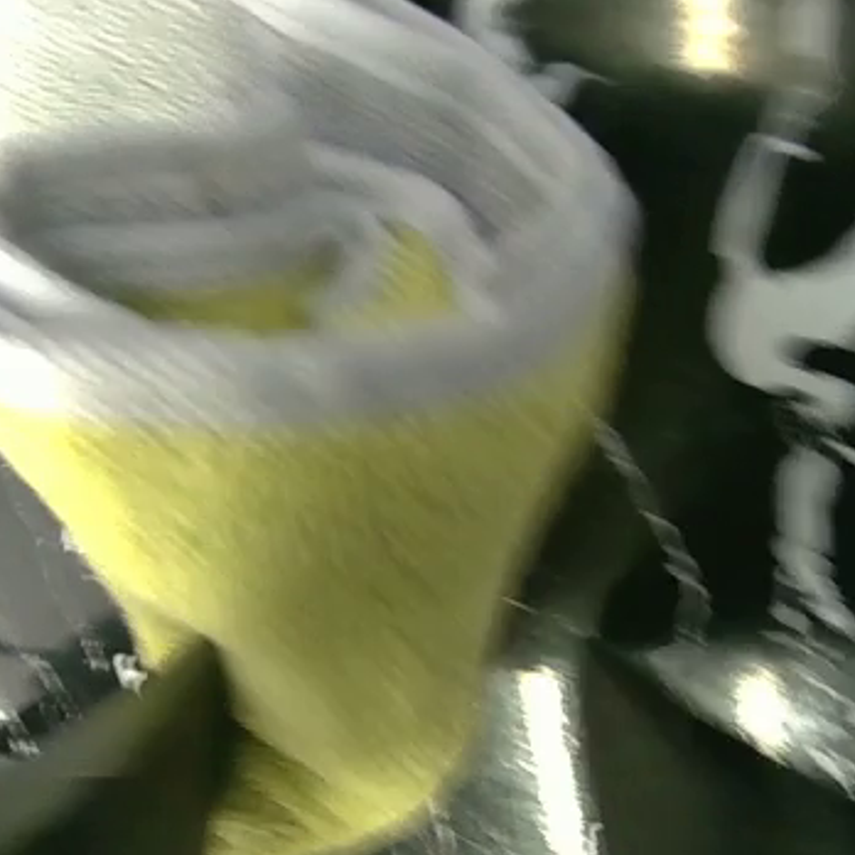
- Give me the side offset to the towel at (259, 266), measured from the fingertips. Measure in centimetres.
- Left 1.6 cm.
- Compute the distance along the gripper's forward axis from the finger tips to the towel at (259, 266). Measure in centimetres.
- 1.6 cm.
